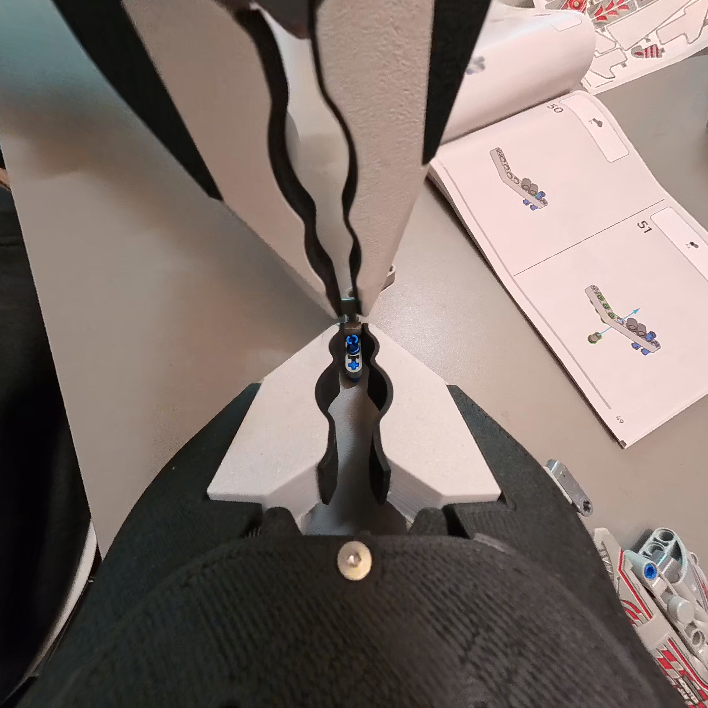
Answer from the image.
Operator: Tell me the distance between the camera and the grey table near column 153, row 249. Report lengths in inches. Leave out the unit.
Robot: 6.5
Operator: i need the depth for the point at column 613, row 2
Report lengths in inches. Leave out the unit.
Robot: 8.4
Operator: Depth to the point at column 497, row 139, please. Report lengths in inches. Leave out the unit.
Robot: 7.3
Operator: Of the point at column 264, row 439 and the sticker sheet near column 632, row 37, is the latter farther from the camera?
Robot: Yes
Operator: please estimate depth for the point at column 431, row 490
Report lengths in inches. Leave out the unit.
Robot: 2.5
Operator: what depth is the open instruction booklet near column 597, row 268 at
Report lengths in inches. Leave out the unit.
Robot: 6.6
Operator: Estimate the distance from the camera to the point at column 472, row 139. Report lengths in inches. Leave out the unit.
Robot: 7.3
